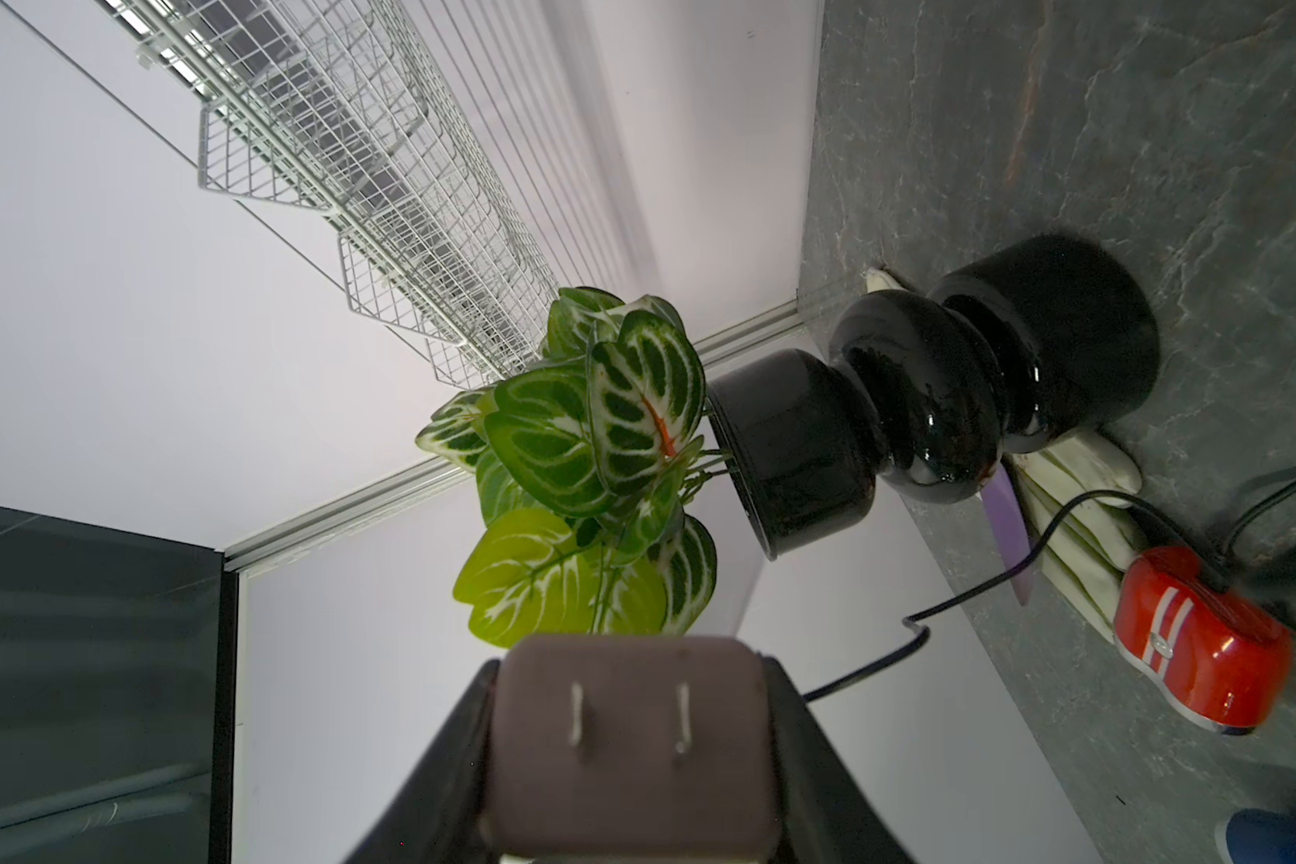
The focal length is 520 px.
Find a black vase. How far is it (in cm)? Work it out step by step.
Location: (959, 374)
Opposite edges: (735, 462), (1150, 310)
Apparent size = sqrt((1150 - 735)**2 + (462 - 310)**2) = 442 px
True size ~ 18.0 cm
Distance = focal length * true size / apparent size = 520 * 18.0 / 442 = 21.2 cm
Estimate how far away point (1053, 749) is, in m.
0.450
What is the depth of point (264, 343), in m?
0.503
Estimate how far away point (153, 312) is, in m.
0.436
